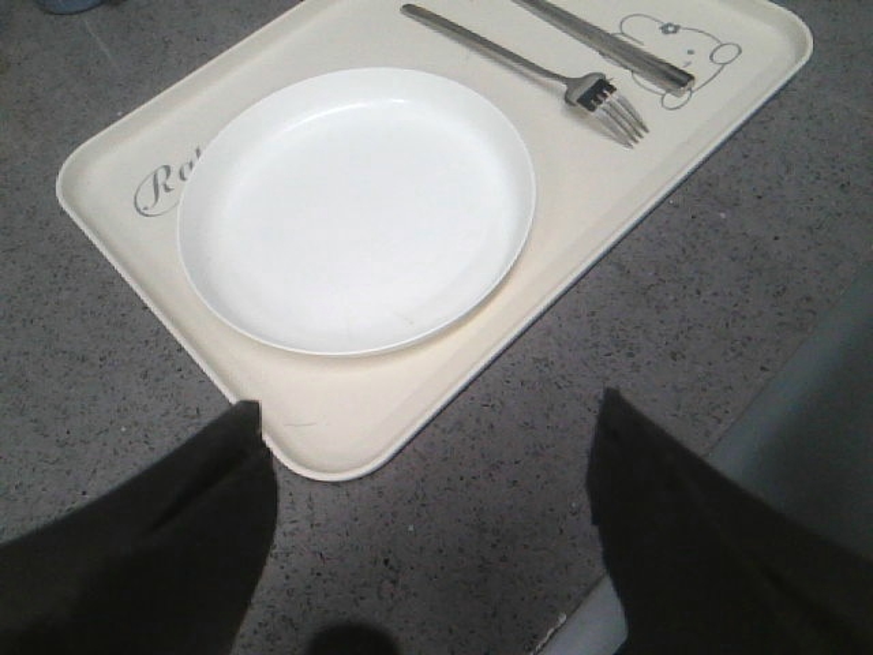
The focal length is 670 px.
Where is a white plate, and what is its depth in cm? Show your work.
Pixel: (356, 210)
Opposite edges: (179, 211), (532, 211)
Apparent size = 532 - 179 = 353 px
Actual size ≈ 18.7 cm
Depth = focal length * actual size / apparent size = 670 * 18.7 / 353 = 35.5 cm
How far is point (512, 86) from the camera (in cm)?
40.3
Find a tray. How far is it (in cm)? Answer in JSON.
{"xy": [341, 415], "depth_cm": 30.5}
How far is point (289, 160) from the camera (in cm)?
38.8
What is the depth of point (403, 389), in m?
0.309
